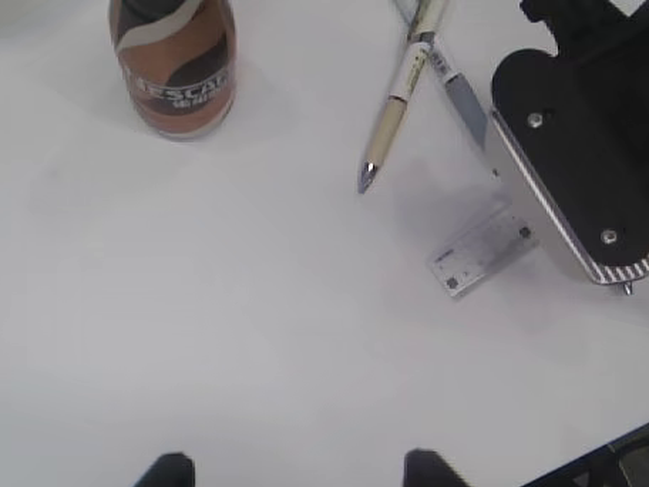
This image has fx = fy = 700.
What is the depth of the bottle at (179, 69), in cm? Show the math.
Actual span: about 5.4 cm
Edge pixels: (121, 69), (235, 69)
Span in pixels = 235 - 121 = 114 px
Distance from the camera = focal length * actual span / span in pixels = 700 * 5.4 / 114 = 33.2 cm
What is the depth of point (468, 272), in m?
0.398
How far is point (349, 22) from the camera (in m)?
0.410
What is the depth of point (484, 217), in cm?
40.3
